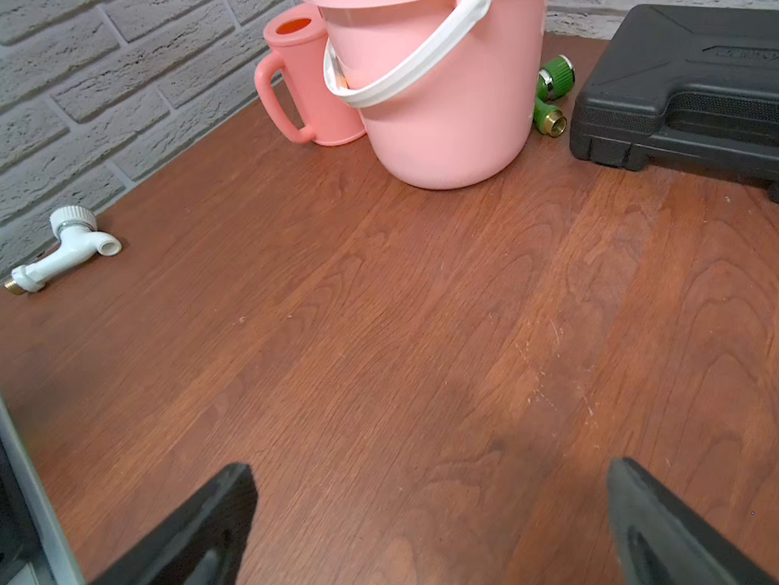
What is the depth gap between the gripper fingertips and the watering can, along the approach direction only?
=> 39.7 cm
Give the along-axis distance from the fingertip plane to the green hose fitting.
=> 40.0 cm
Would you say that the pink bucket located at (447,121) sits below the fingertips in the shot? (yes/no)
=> no
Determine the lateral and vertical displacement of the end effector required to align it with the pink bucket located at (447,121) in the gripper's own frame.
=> right: 0.9 cm; up: 5.8 cm
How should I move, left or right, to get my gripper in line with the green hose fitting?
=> right
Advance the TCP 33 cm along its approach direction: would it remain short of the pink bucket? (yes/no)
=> no
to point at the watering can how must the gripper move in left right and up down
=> left: 14.3 cm; up: 8.4 cm
